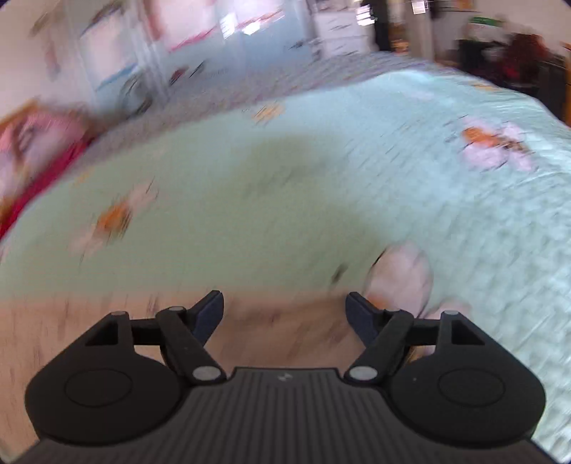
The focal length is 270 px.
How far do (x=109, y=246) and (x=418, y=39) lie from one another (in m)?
2.67

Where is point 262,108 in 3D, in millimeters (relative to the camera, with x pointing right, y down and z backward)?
(-55, -278, -549)

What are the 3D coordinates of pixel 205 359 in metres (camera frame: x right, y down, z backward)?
(-0.021, 0.033, -0.061)

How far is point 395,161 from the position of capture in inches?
10.31

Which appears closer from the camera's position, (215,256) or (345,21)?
(215,256)

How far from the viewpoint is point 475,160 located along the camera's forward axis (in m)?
0.24

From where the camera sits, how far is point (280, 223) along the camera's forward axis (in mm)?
230

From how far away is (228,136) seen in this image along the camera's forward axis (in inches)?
17.74

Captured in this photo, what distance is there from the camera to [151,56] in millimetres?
1581

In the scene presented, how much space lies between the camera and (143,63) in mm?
1603

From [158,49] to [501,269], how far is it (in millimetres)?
2356

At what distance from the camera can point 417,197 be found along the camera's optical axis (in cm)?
21.2

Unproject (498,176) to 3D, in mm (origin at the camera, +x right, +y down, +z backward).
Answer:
(219, -59, -207)

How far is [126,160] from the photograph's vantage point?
21.46 inches

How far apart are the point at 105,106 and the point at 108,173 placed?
6.537ft

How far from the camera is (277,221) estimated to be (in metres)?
0.23

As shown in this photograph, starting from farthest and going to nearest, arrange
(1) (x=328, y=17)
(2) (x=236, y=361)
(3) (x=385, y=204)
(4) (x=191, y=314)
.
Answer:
(1) (x=328, y=17) → (3) (x=385, y=204) → (2) (x=236, y=361) → (4) (x=191, y=314)

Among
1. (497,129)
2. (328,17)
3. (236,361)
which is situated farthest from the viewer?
(328,17)

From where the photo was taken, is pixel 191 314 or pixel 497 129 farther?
pixel 497 129

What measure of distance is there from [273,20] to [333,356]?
2.20 metres

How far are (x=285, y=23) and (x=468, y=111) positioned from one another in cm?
188.7

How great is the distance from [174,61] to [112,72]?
59.5 centimetres

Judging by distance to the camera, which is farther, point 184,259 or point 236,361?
point 184,259
